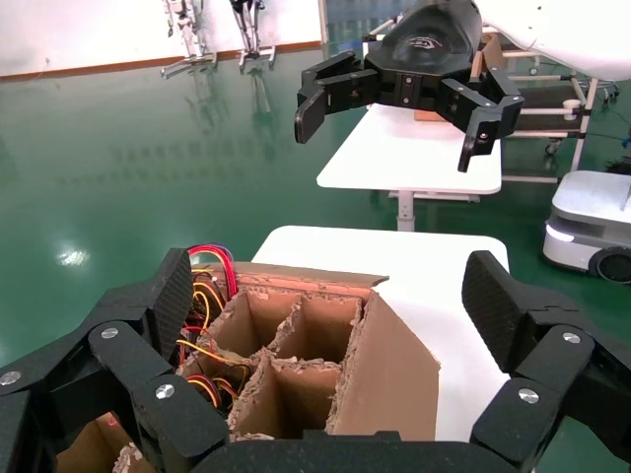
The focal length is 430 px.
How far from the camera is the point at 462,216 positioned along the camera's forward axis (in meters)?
2.25

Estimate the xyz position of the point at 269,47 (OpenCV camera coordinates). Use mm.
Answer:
(-674, -2761, 6277)

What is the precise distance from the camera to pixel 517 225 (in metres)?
2.15

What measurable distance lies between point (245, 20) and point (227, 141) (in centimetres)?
307.8

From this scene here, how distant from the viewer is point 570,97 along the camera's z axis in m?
2.14

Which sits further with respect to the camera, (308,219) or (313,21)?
(313,21)

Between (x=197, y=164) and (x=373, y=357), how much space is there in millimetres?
3174

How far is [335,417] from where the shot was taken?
0.35 metres

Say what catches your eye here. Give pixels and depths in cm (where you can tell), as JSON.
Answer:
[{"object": "wires", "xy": [206, 285]}, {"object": "white tabletop", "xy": [439, 266], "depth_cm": 96.8}]

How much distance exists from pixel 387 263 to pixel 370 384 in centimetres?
60.4

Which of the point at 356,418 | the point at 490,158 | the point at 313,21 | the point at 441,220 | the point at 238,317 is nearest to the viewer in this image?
the point at 356,418

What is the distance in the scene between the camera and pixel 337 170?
146.9 centimetres

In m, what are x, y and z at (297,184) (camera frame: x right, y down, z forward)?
(-0.125, -0.349, 2.909)

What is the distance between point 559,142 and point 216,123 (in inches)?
113.85

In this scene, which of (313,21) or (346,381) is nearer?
(346,381)

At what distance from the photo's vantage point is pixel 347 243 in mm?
1081

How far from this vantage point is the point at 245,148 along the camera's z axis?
3531 mm

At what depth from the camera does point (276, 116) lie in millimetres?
4104
